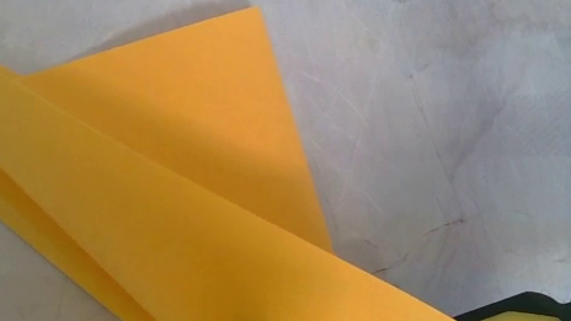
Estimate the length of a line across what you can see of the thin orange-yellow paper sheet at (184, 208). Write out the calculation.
True size ≈ 6.4 cm
Endpoints: (105, 305), (283, 91)
Apparent size = sqrt((283 - 105)^2 + (305 - 91)^2) = 278 px
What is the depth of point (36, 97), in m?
0.074
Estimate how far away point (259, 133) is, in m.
0.113
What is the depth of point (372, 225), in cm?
14.5
